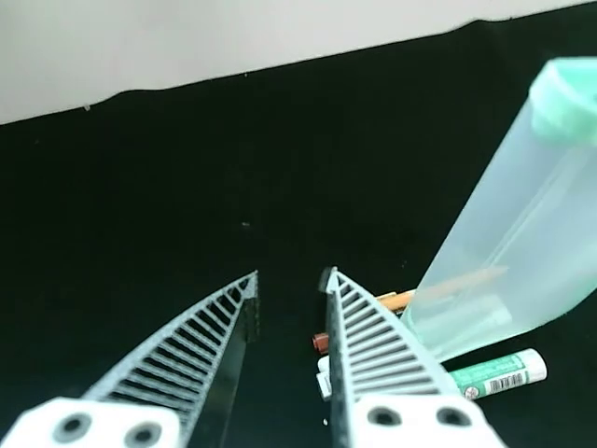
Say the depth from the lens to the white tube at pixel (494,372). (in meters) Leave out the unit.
0.277
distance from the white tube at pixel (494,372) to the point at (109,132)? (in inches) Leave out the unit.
14.4
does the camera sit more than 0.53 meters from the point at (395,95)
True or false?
false
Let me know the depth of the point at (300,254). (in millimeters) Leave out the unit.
333
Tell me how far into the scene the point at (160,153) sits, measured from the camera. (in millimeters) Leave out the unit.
380
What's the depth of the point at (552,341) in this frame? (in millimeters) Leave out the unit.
299
